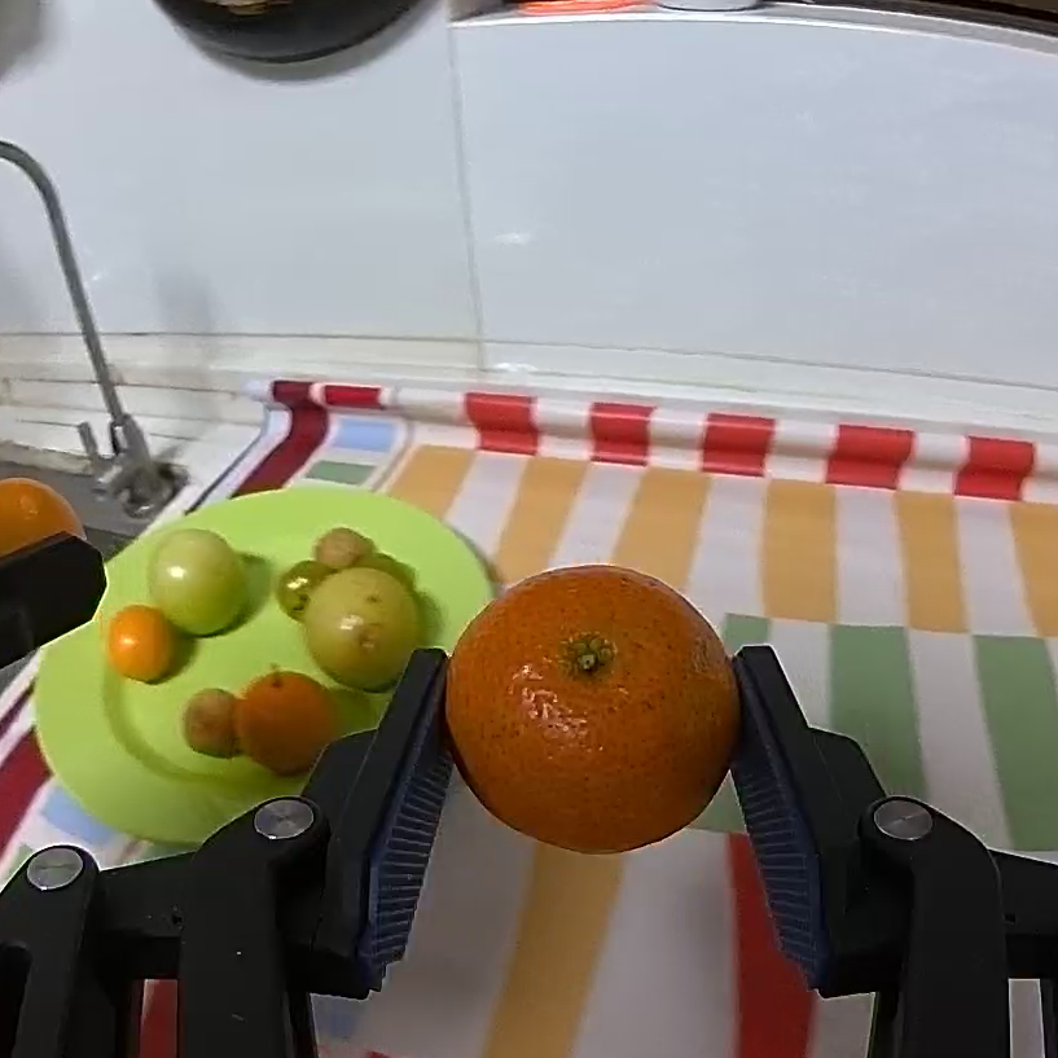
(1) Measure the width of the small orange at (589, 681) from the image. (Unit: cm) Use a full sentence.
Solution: The true width of the small orange at (589, 681) is 4 cm.
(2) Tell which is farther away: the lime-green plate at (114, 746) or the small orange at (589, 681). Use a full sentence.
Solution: Of the lime-green plate at (114, 746) and the small orange at (589, 681), the camera is farther from the lime-green plate.
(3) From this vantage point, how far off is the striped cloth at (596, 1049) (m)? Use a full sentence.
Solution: The range from the camera to the striped cloth at (596, 1049) is 0.19 m.
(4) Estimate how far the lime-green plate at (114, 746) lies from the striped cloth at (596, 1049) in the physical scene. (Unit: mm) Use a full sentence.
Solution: The direct distance between the striped cloth at (596, 1049) and the lime-green plate at (114, 746) works out to 222 mm.
